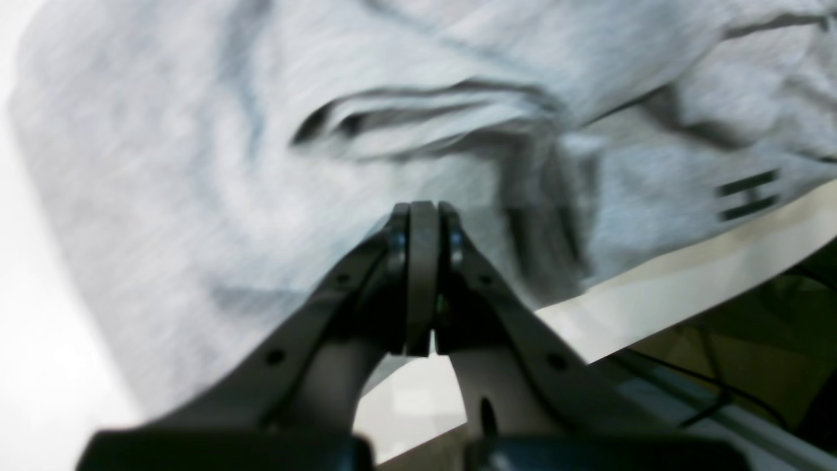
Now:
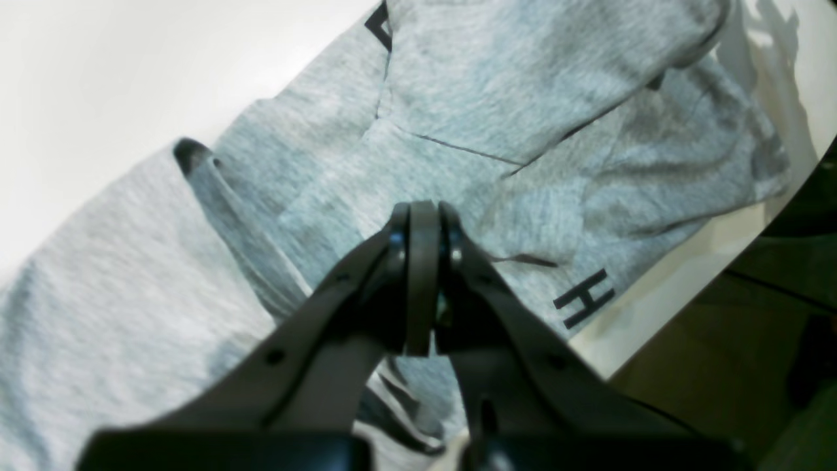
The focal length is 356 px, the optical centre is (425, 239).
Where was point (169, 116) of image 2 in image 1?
out of view
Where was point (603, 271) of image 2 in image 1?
[777, 171]
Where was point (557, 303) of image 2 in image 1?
[724, 190]
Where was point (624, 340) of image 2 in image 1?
[765, 259]
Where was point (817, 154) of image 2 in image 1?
out of view
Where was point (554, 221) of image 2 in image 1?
[751, 97]
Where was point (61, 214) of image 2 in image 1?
out of view
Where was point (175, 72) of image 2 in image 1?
out of view
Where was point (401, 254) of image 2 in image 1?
on the gripper
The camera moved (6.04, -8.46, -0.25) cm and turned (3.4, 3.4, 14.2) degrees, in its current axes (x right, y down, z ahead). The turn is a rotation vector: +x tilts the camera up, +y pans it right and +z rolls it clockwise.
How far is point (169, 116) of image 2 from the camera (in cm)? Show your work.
Match in image 1: out of view, so can't triangulate
Depth ≈ 14.8 cm
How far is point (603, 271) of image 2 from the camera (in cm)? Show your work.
Match in image 1: (777, 171)
Lens distortion: small
With the camera's turn undone = (777, 171) rotated by (-3.4, -3.4, -14.2) degrees = (710, 120)
Parallax in y = 120 - 271 = -151 px
Pixels from centre = 120 - 239 = -119 px
Depth = (focal length · move down - pixels from centre · move ahead) / parallax = (356 · (-8.46) - (-119) · (-0.25)) / (-151) = (-3011.76 - 29.75) / (-151) = -3041.51 / (-151) = 20.1 cm
